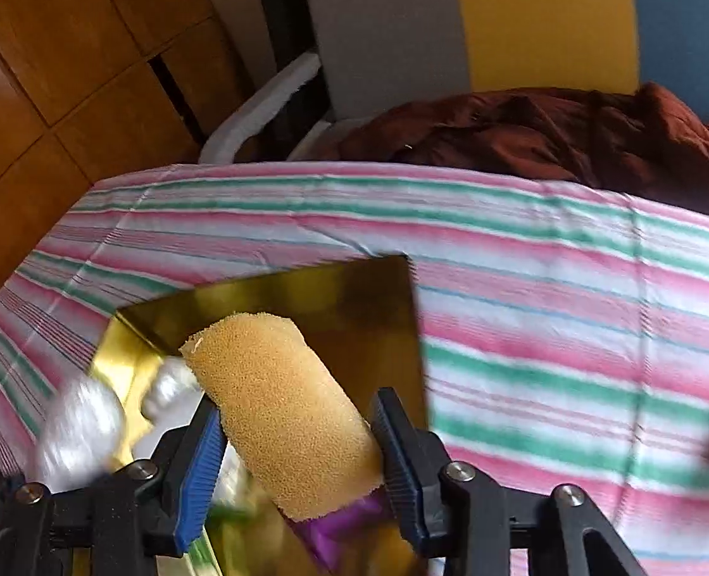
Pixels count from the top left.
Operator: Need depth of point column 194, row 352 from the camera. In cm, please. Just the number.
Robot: 10.6
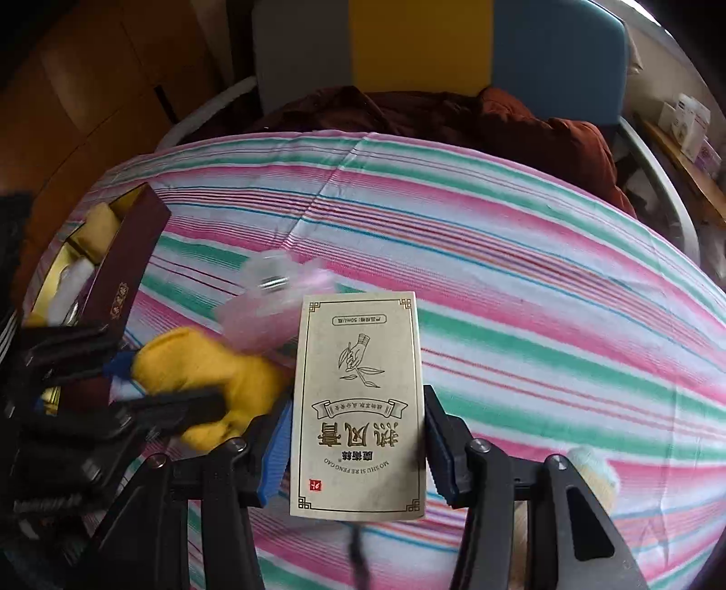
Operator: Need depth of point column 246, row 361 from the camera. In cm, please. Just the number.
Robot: 12.3
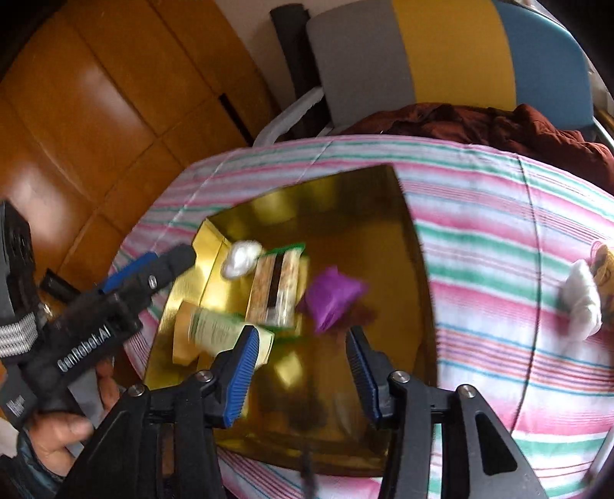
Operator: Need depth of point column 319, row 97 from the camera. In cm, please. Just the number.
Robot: 76.7
